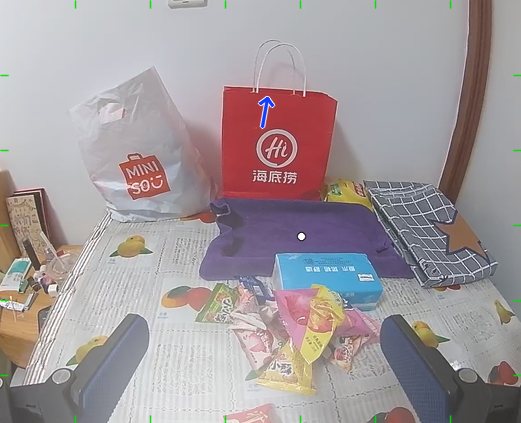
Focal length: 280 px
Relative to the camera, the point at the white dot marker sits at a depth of 56.2 centimetres.
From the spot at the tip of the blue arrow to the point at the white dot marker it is 28.5 centimetres.
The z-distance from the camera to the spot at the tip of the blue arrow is 51.2 centimetres.
